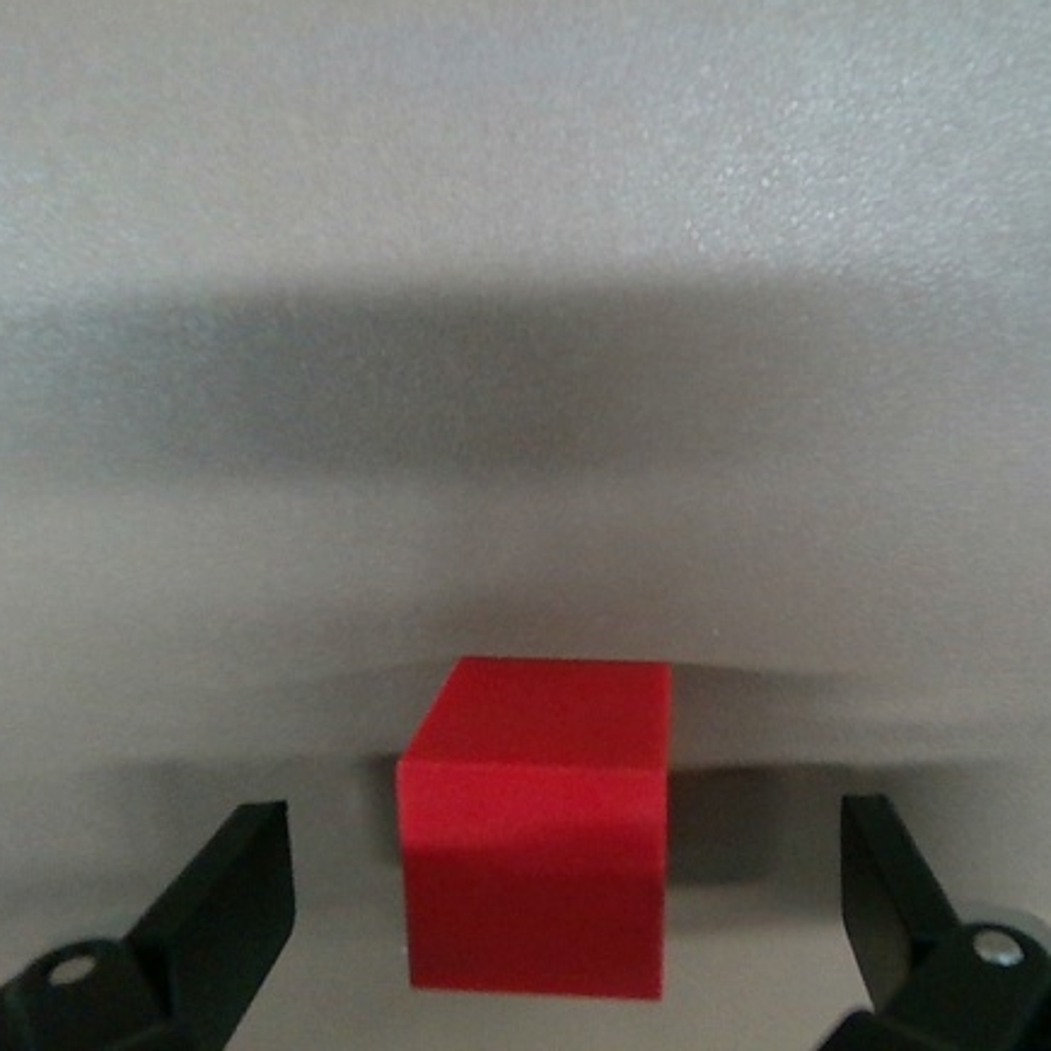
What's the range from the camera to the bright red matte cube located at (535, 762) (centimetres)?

~12.1 centimetres

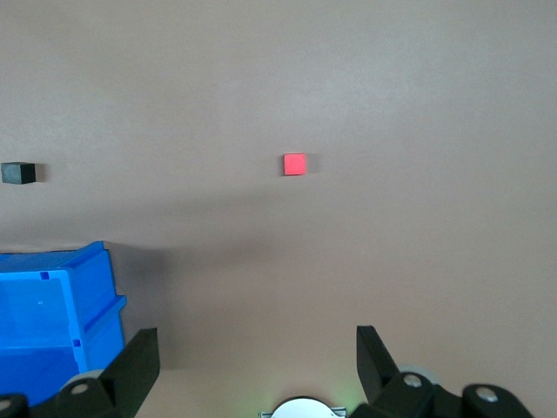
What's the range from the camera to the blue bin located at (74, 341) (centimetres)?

~52.6 centimetres

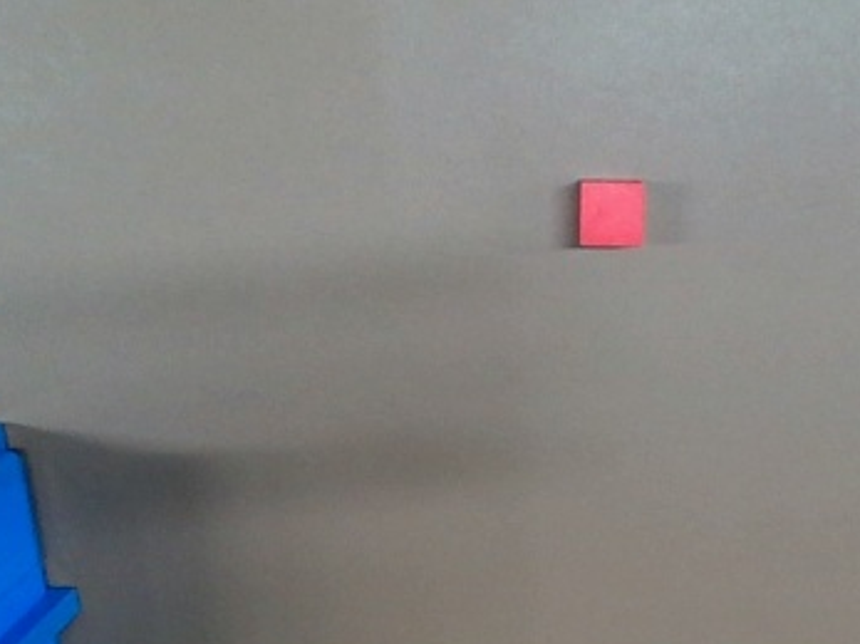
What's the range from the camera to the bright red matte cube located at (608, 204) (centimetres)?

~53.1 centimetres

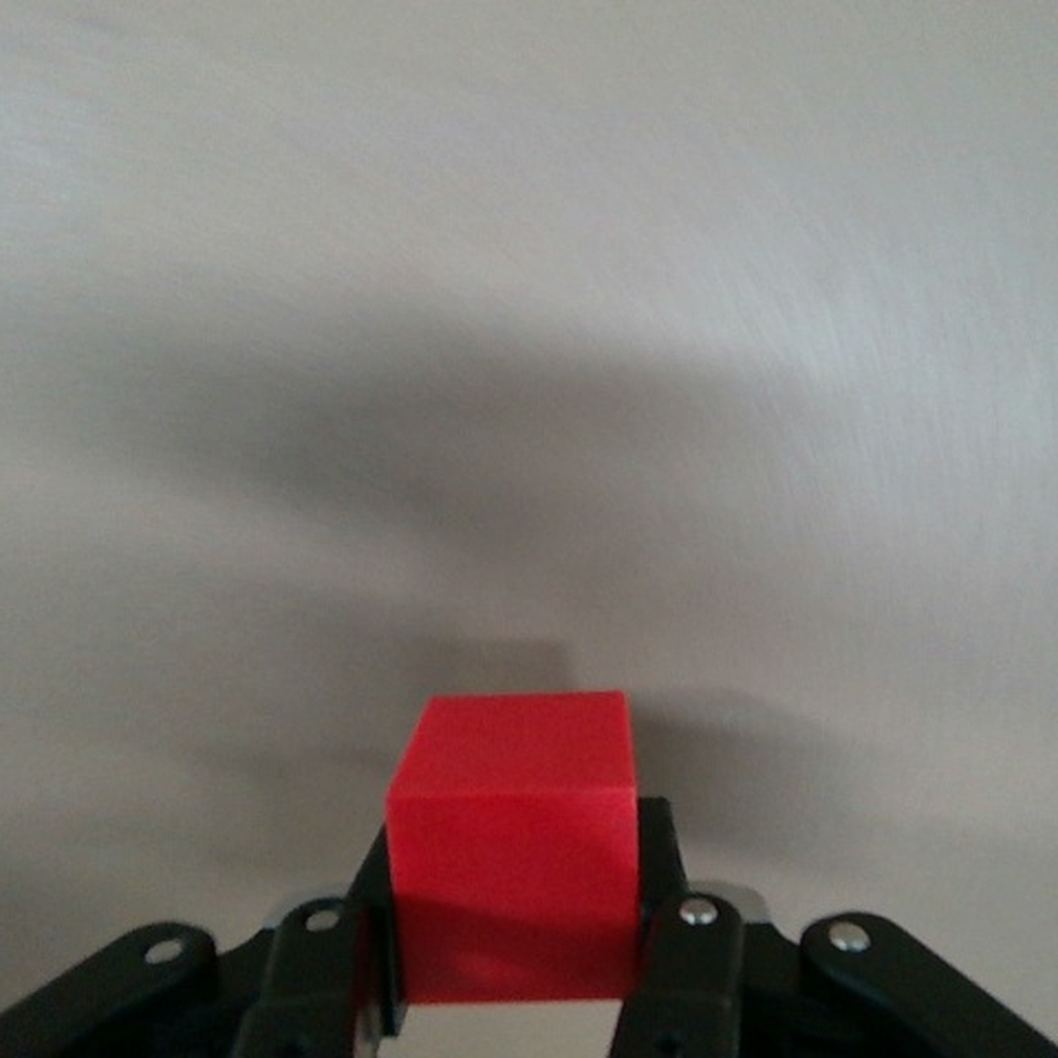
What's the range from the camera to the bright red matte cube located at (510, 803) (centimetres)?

~11.8 centimetres

